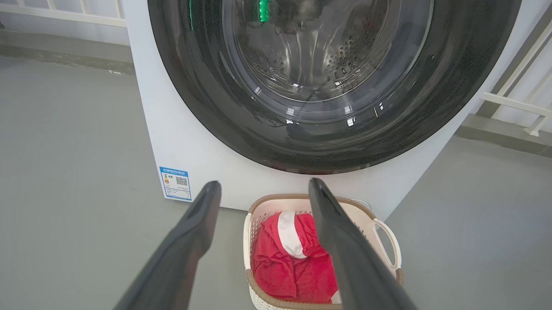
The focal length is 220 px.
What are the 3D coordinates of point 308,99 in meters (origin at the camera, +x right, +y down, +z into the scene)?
(0.056, -0.096, 0.380)

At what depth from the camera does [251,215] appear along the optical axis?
42.9 centimetres

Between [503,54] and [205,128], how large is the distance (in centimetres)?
48.3

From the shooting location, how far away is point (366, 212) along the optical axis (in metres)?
0.489

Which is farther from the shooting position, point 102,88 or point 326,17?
point 102,88

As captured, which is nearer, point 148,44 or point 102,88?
point 148,44

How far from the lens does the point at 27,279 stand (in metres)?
0.386

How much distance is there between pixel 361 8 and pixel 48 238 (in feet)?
2.397

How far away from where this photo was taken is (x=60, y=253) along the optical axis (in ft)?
1.417

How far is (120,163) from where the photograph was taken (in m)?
0.642

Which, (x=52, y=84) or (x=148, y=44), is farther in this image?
(x=52, y=84)

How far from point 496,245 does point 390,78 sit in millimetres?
665

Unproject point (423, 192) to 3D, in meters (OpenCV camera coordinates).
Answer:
(0.497, 0.128, 0.754)

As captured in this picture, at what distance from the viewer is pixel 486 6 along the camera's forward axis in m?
0.244

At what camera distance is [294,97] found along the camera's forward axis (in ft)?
1.243

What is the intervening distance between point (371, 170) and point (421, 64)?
0.731 feet

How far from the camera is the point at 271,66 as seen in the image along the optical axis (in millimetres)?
355

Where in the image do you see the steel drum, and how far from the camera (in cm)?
(344,57), 33.7 cm
